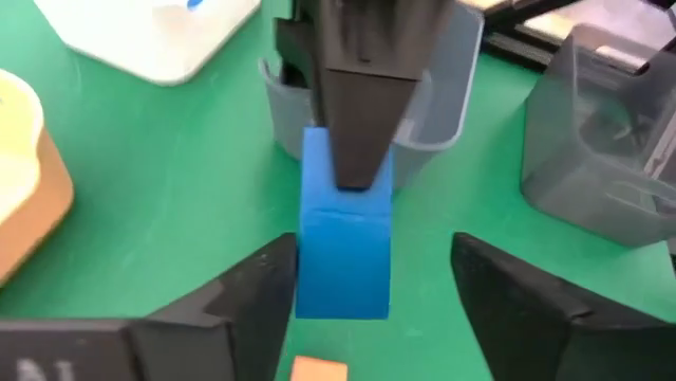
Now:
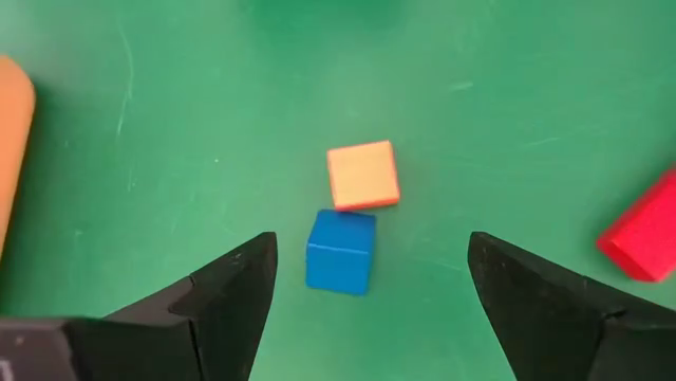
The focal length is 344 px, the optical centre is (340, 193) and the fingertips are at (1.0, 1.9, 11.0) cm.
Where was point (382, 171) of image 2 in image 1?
[338, 378]
